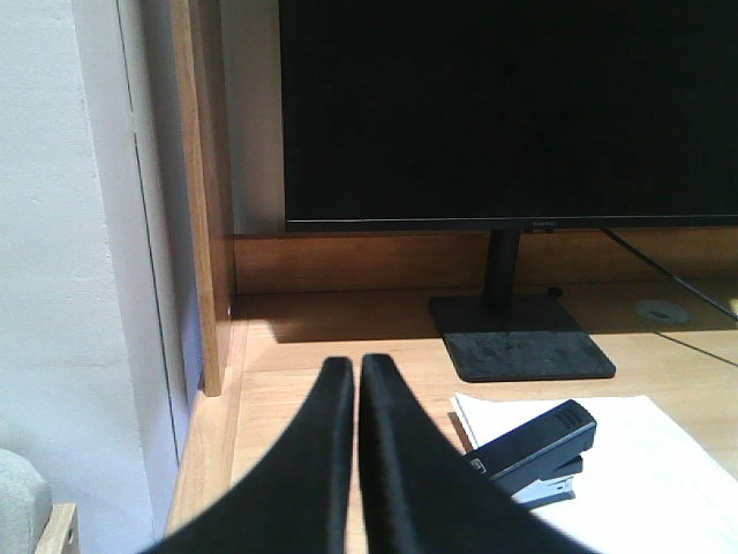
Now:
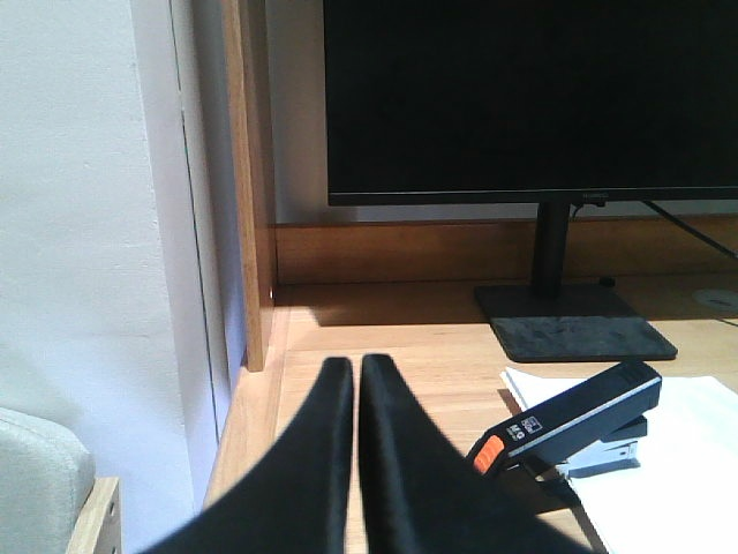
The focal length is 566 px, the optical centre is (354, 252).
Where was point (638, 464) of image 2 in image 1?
[574, 496]
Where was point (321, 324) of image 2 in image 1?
[279, 341]
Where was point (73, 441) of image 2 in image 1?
[28, 472]
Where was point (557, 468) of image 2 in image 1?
hidden
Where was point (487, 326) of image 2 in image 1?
[440, 341]
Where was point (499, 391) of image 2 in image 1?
[449, 415]
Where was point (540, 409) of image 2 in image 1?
[485, 451]
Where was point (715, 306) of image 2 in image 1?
[653, 318]
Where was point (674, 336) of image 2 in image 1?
[614, 352]
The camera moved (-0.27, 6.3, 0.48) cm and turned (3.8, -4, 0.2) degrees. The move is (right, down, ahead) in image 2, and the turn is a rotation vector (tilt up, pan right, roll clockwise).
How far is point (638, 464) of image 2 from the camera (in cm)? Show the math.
Same point in image 1: (574, 496)
Lens distortion: small
Without the rotation = (574, 496) rotated by (-3.8, 4, -0.2) degrees = (630, 550)
Disparity in y = 550 - 464 = 86 px
Pixels from centre = 550 - 252 = 298 px
Depth = (focal length × move down - pixels from centre × move ahead) / disparity = (566 × 6.3 - 298 × 0.48) / 86 = (3565.8 - 143.04) / 86 = 3422.76 / 86 = 39.8 cm
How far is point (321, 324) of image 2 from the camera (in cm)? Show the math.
Same point in image 1: (279, 341)
Lens distortion: small
Without the rotation = (279, 341) rotated by (-3.8, 4, -0.2) degrees = (319, 379)
Disparity in y = 379 - 324 = 55 px
Pixels from centre = 379 - 252 = 127 px
Depth = (focal length × move down - pixels from centre × move ahead) / disparity = (566 × 6.3 - 127 × 0.48) / 55 = (3565.8 - 60.96) / 55 = 3504.84 / 55 = 63.7 cm
